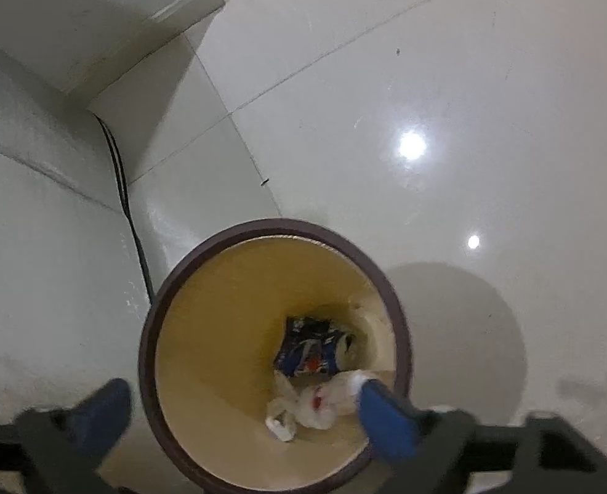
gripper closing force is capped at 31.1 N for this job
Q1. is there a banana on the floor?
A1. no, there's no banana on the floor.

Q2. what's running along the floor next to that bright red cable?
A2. the cable isn't red, it's black, and it runs along the edge of the pale surface on the left.

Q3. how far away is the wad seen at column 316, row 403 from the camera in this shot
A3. 0.554 m

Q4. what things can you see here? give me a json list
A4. ["round bin", "crumpled blue wrapper", "crumpled white trash", "black cable", "tiled floor", "gripper fingers"]

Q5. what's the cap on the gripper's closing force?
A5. 31.1 N

